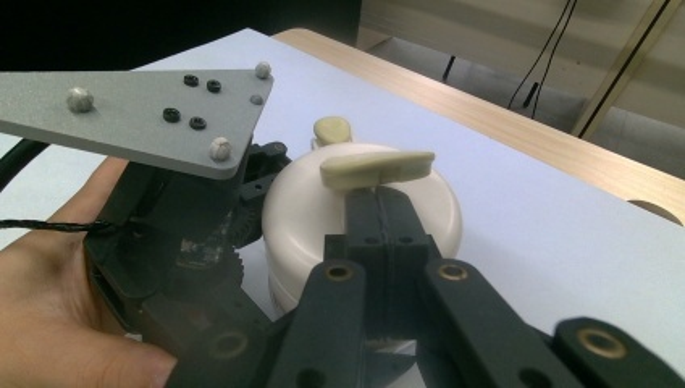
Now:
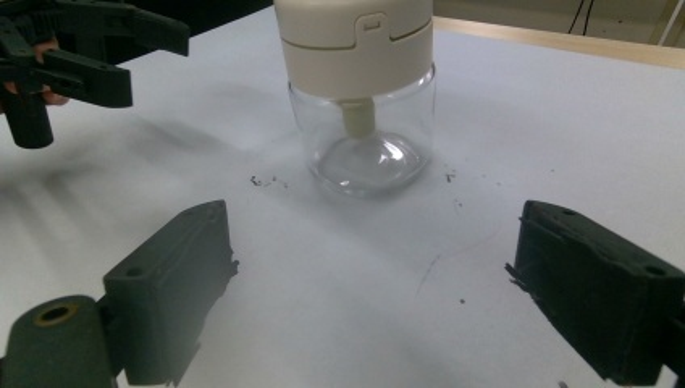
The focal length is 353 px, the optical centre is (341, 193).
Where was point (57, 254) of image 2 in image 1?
out of view
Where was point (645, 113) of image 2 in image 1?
[631, 281]
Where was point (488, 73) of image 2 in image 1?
[479, 192]
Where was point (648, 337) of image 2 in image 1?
on the gripper
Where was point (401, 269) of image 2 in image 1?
out of view
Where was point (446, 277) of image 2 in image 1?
out of view
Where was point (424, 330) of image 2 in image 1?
out of view
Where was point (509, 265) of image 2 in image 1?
out of view
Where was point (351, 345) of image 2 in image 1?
out of view
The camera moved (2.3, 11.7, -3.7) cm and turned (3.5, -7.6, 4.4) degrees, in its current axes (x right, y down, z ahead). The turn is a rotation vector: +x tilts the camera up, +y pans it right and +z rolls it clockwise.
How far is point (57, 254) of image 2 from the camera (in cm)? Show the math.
Match in image 1: out of view, so can't triangulate
Depth by eye: about 21.8 cm
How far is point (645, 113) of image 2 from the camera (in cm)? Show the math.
Match in image 1: (631, 281)
Lens distortion: small
Corrected for the turn = (631, 281) rotated by (-3.5, 7.6, -4.4) degrees = (734, 290)
Disparity in y = 290 - 113 = 177 px
Pixels from centre = 290 - 193 = 97 px
Depth = (focal length * move down - pixels from centre * move ahead) / disparity = (353 * 11.7 - 97 * (-3.7)) / 177 = (4130.1 - (-358.9)) / 177 = 4489 / 177 = 25.4 cm
